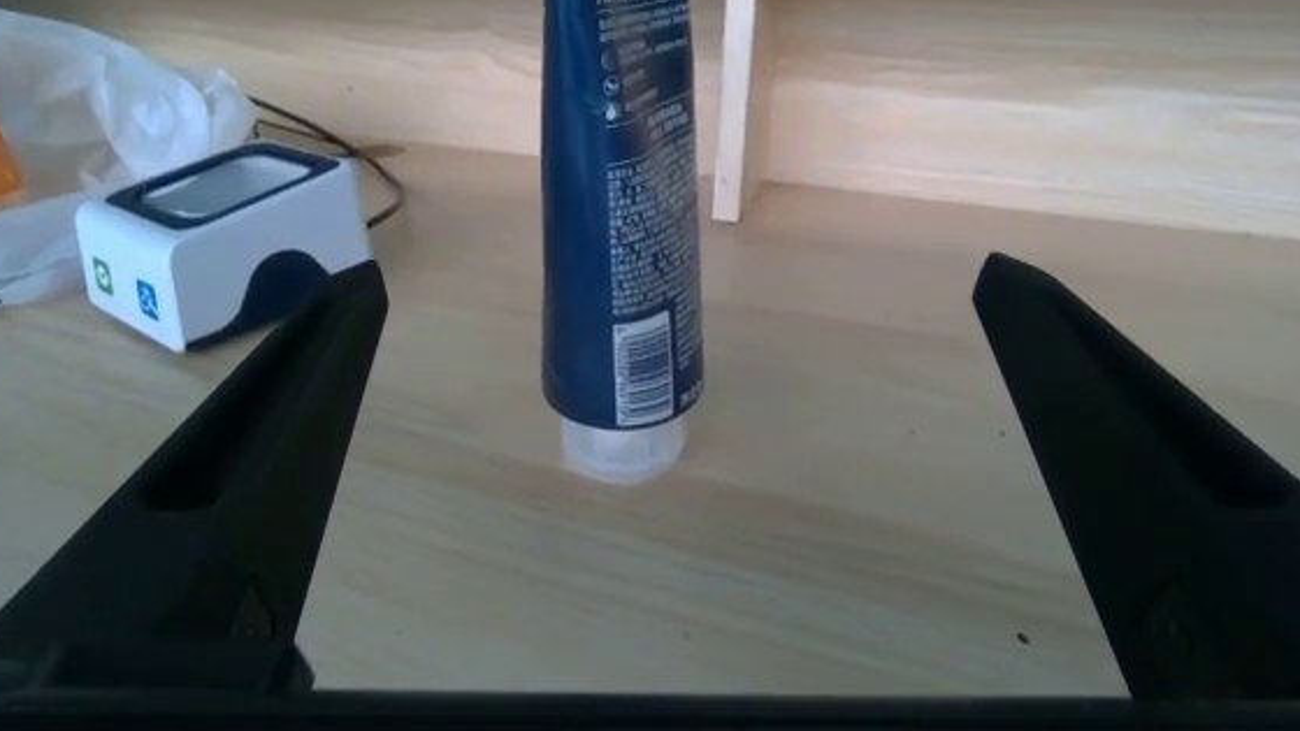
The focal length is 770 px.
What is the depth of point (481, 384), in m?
0.325
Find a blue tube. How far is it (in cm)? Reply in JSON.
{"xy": [620, 205], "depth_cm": 21.3}
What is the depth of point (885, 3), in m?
0.467
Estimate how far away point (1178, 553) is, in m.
0.078
